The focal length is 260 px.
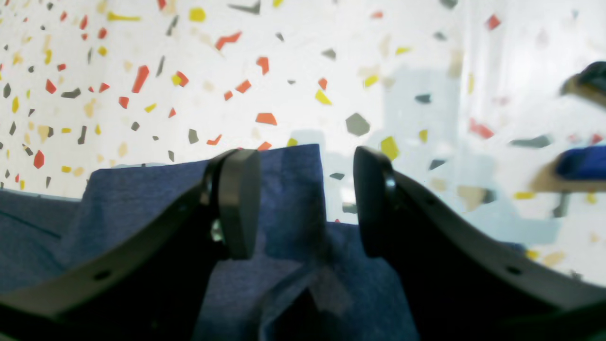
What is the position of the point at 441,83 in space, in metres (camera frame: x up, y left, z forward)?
(0.050, -0.079, 0.148)

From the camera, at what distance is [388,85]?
0.155m

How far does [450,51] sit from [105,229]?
9.76 inches

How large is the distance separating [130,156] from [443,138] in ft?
0.664

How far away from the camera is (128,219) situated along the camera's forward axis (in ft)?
0.580

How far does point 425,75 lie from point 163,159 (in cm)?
17.5

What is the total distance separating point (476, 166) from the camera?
0.143 m

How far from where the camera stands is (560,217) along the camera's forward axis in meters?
0.137

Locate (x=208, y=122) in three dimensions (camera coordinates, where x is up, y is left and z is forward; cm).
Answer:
(3.2, 6.2, 17.0)

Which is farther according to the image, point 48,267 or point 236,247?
point 48,267

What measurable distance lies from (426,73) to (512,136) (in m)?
0.058

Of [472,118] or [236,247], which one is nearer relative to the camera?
[236,247]

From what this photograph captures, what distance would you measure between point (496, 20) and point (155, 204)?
0.235 m

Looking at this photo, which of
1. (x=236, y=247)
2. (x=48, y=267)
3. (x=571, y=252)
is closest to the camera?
(x=236, y=247)

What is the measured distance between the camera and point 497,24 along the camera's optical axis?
0.468 ft

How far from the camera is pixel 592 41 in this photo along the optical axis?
0.447 ft

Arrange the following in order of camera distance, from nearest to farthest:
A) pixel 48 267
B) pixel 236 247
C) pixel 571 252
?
pixel 236 247 → pixel 571 252 → pixel 48 267

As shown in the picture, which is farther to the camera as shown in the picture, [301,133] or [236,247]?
[301,133]

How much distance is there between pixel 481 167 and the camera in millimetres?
143

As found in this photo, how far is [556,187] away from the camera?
138mm

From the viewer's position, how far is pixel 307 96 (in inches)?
6.34

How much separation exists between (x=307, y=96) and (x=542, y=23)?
13.5 cm

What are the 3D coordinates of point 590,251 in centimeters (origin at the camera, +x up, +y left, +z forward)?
(-4.2, -15.0, 13.3)
